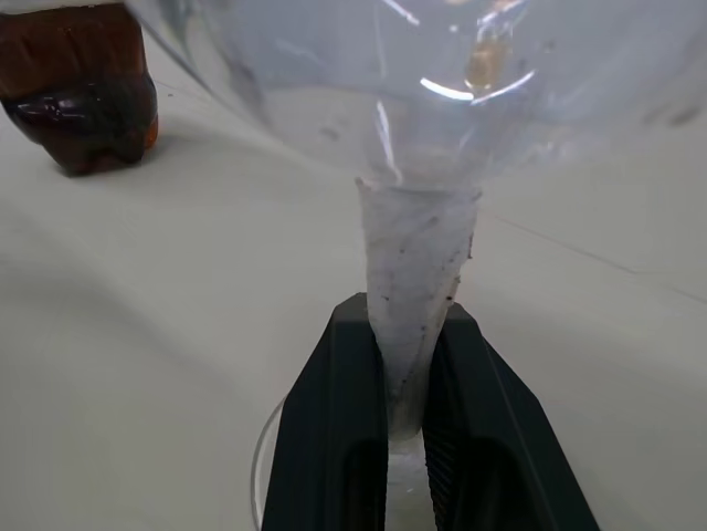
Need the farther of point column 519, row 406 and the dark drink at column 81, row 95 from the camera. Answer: dark drink at column 81, row 95
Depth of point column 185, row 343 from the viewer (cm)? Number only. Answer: 14.6
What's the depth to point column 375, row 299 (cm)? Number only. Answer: 6.6
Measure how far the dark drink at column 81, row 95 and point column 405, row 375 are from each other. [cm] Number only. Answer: 24.6
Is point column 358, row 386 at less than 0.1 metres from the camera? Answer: yes
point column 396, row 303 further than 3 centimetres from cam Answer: yes
